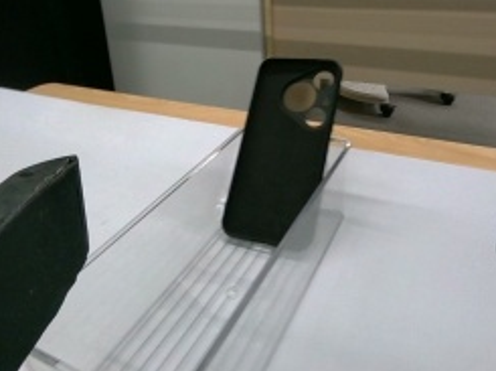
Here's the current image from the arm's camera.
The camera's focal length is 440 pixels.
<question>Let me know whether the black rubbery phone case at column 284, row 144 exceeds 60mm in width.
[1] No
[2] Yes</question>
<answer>[2] Yes</answer>
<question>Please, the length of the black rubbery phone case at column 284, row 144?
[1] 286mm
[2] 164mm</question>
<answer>[2] 164mm</answer>
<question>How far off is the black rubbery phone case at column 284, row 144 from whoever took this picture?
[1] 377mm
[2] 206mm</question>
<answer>[1] 377mm</answer>
